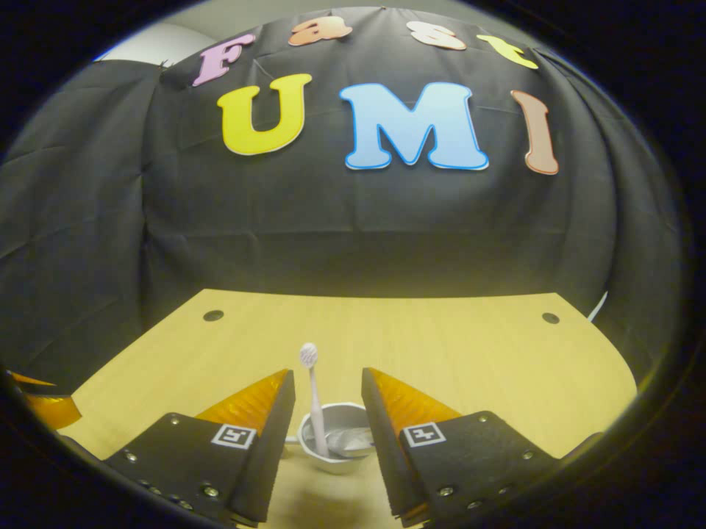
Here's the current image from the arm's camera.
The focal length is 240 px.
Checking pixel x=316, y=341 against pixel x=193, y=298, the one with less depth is pixel x=316, y=341.
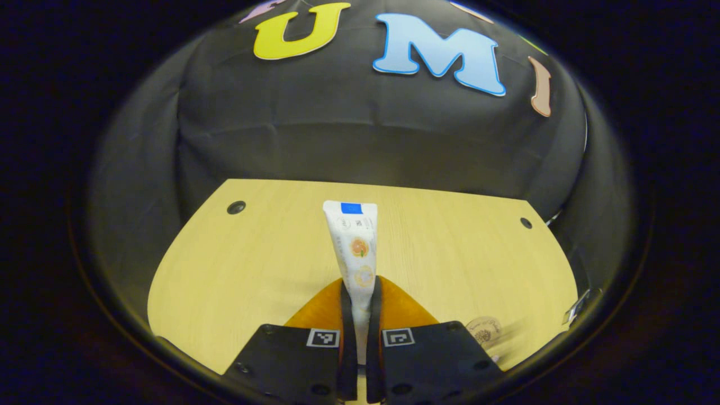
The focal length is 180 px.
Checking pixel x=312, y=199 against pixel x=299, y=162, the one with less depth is pixel x=312, y=199.
